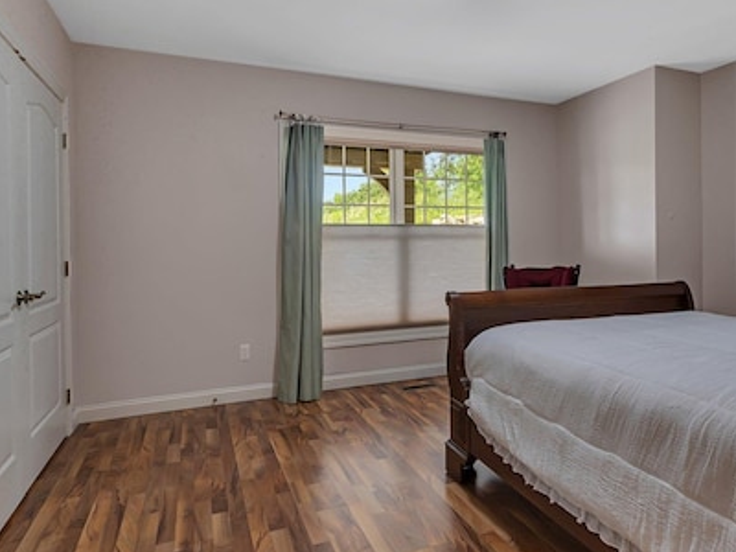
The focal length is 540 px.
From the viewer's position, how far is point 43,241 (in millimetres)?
3119

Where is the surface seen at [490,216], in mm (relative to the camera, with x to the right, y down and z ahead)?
(1100, -532, 4600)

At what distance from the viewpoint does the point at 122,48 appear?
3842 mm

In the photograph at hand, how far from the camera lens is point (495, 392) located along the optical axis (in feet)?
7.58

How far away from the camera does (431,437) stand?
10.7 feet

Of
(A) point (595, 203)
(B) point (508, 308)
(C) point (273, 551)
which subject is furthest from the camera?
(A) point (595, 203)

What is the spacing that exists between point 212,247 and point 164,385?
1006mm

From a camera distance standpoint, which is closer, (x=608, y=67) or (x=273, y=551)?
(x=273, y=551)

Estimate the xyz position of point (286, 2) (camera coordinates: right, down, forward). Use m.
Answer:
(-0.44, -1.52, 3.00)

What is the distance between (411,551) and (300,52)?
3.15m

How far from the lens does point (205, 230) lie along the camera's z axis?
408cm

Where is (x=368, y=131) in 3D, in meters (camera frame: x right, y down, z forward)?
(0.03, -1.18, 4.35)

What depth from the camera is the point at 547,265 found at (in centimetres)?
490

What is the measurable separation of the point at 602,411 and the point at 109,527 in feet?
6.82

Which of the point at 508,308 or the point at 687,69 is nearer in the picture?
the point at 508,308

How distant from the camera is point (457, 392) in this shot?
8.77ft

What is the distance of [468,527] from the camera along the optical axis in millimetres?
2236

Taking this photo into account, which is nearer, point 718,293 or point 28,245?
point 28,245

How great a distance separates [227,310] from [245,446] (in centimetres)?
115

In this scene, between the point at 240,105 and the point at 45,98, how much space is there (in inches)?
50.9

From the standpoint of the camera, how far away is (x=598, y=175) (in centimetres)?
438

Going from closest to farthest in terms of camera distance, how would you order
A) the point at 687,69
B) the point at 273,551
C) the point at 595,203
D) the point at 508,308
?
the point at 273,551, the point at 508,308, the point at 687,69, the point at 595,203

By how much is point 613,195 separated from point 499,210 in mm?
978
